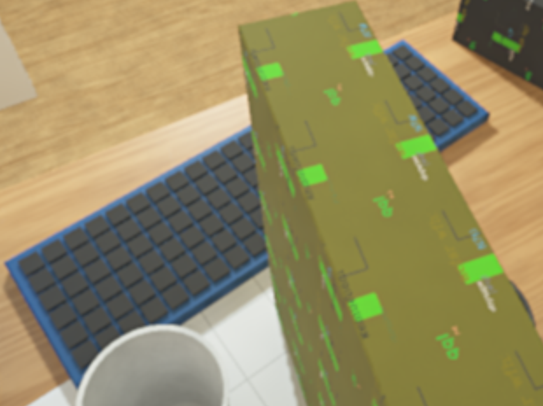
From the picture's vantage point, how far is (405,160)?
242mm

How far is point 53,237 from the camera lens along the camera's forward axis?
1.885ft

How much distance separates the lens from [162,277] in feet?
1.786

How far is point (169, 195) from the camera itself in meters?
0.590

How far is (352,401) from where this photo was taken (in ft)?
0.850

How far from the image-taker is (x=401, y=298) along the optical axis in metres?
0.213

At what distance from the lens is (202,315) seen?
1.780 feet

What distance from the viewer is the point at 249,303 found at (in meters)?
0.545

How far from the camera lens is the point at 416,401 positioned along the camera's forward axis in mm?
195
